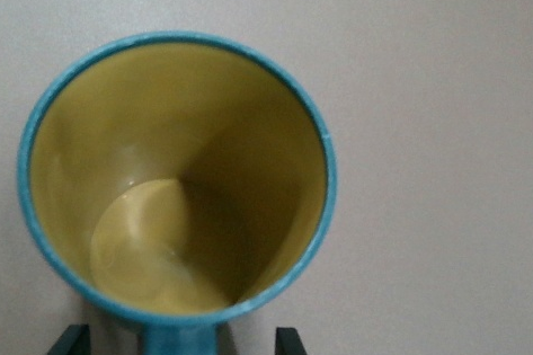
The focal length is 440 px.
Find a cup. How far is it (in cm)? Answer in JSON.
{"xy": [177, 165], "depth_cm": 19.6}
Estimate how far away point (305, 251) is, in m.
0.105
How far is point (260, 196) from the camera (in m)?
0.180
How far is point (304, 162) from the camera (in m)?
0.131
